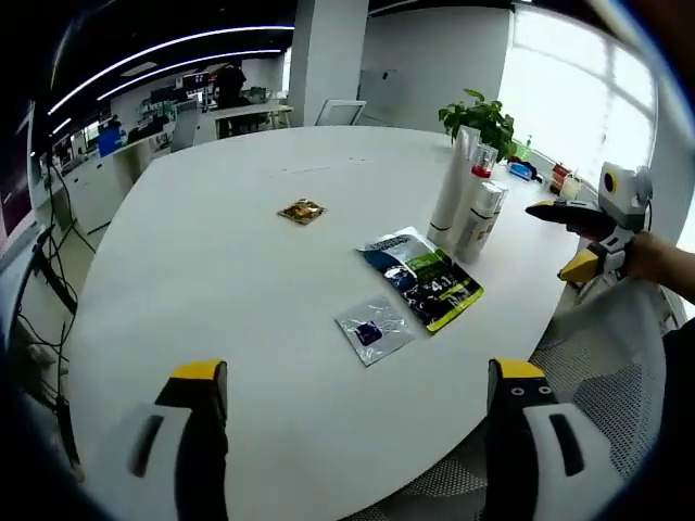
Tell me the distance from the camera to pixel x=384, y=315.
(A) 33.5 in
(B) 17.9 in
(C) 9.6 in
-> (C) 9.6 in
Given 20 in, is pixel x=533, y=282 nearer the camera than that?
(A) No
(B) Yes
-> (B) Yes
Is pixel x=321, y=410 nearer the camera than pixel x=446, y=367, or is it the reverse?
(A) pixel x=446, y=367
(B) pixel x=321, y=410
-> (B) pixel x=321, y=410
distance pixel x=533, y=282 and pixel x=364, y=232
(A) 12.4 in
(B) 23.7 in
-> (A) 12.4 in
